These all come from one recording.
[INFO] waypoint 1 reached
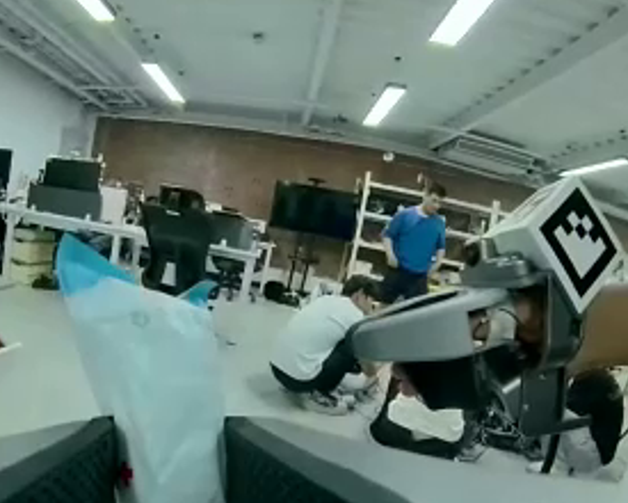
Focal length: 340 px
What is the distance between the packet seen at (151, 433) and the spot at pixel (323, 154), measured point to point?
about 5.34 metres

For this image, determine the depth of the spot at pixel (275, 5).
about 2.68 metres

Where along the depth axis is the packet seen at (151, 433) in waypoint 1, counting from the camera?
about 0.08 metres

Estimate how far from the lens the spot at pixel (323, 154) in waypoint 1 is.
about 5.21 metres

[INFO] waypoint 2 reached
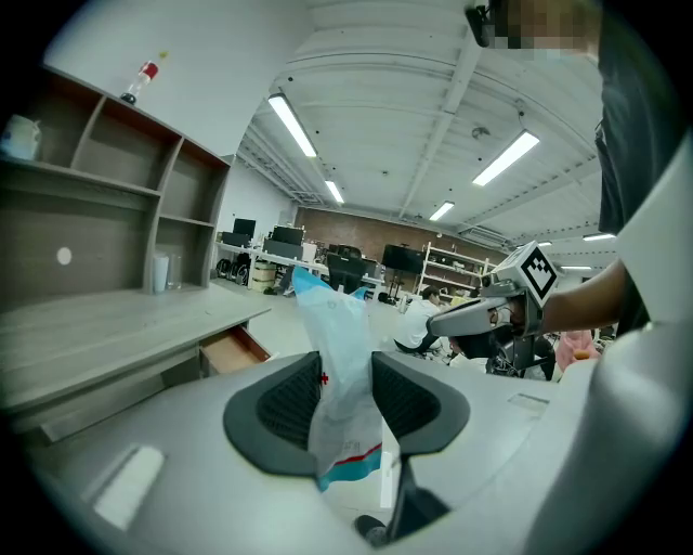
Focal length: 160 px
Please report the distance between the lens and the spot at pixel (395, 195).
about 3.94 metres

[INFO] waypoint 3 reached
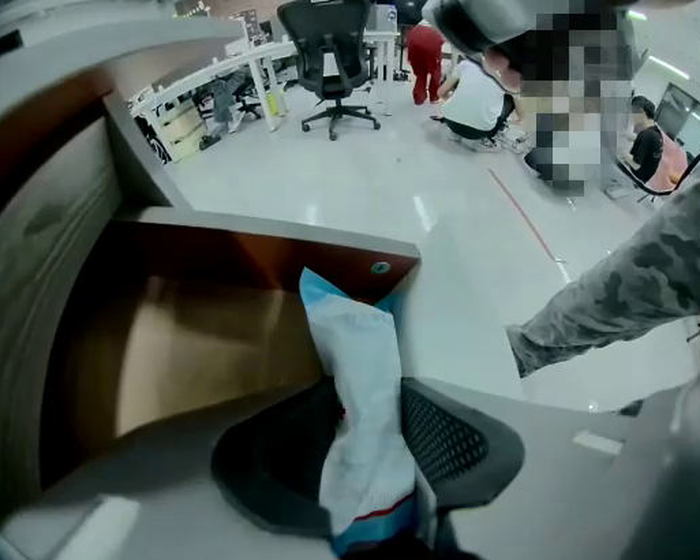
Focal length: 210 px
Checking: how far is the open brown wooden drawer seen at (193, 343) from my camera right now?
about 0.10 metres

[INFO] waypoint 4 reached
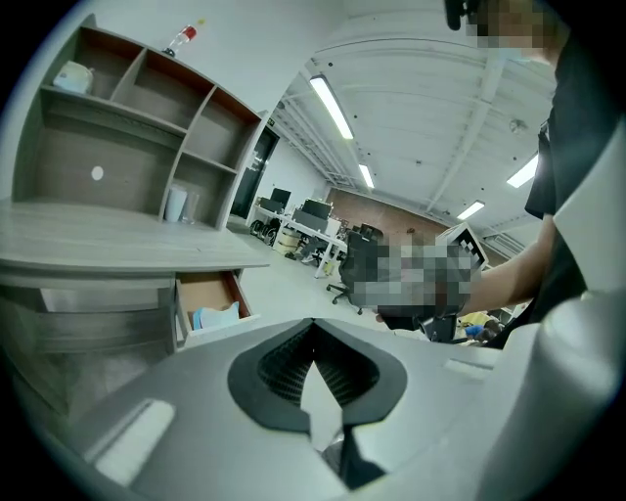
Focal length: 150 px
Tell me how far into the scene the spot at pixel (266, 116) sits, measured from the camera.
about 0.64 metres

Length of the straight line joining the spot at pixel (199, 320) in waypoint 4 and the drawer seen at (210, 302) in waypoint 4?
about 0.09 metres

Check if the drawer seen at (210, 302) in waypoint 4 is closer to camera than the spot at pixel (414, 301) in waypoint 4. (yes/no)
no

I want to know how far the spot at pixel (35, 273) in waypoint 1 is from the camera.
about 2.61 metres

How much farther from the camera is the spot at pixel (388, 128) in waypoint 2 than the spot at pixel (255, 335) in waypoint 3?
1.70 metres

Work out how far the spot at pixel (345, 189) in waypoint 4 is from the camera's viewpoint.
about 5.09 metres

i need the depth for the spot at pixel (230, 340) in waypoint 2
about 0.49 metres

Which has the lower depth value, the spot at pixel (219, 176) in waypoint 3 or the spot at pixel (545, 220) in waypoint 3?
the spot at pixel (545, 220) in waypoint 3

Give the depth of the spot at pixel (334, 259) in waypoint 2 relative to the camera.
about 2.05 metres

